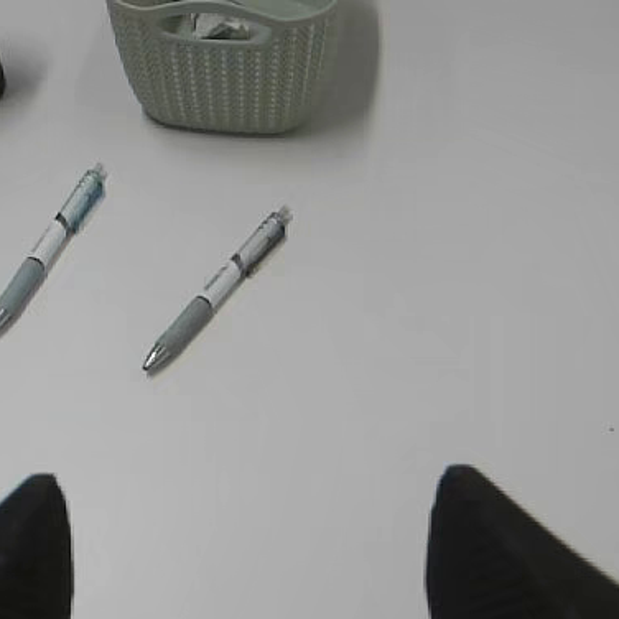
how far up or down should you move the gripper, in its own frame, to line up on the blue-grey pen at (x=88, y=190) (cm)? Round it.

Shift 4 centimeters down.

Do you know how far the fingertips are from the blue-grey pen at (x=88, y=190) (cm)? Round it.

42 centimeters.

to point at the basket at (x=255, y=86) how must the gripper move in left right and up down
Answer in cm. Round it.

Right by 1 centimeter, up by 2 centimeters.

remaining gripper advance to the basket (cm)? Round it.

44 centimeters.

